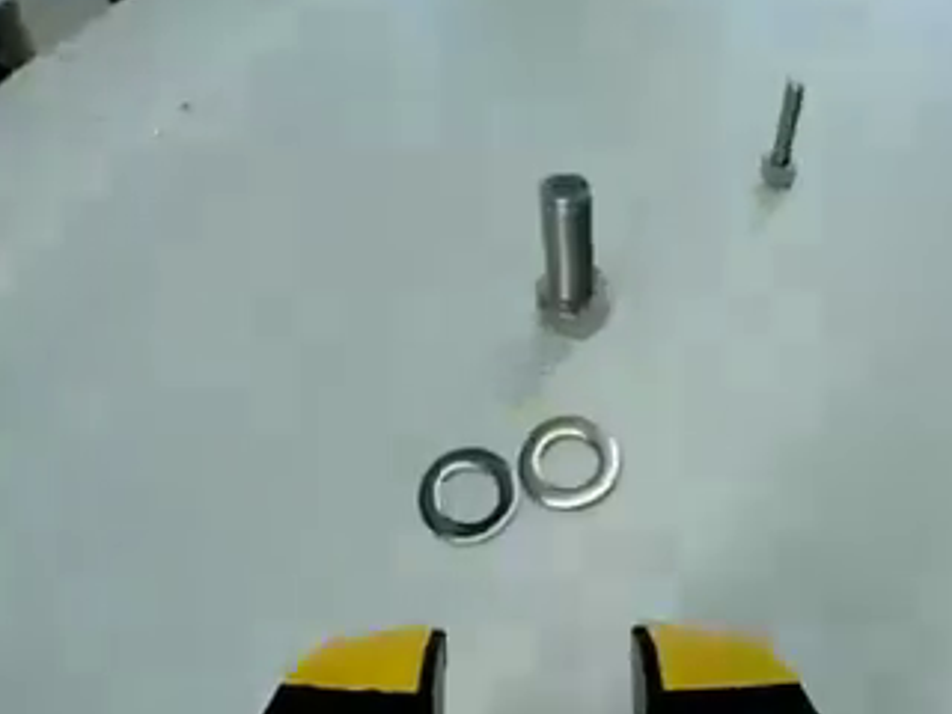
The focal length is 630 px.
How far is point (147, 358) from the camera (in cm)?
28.4
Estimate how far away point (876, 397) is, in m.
0.234
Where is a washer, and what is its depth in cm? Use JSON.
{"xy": [563, 429], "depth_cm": 24.0}
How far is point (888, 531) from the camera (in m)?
0.200
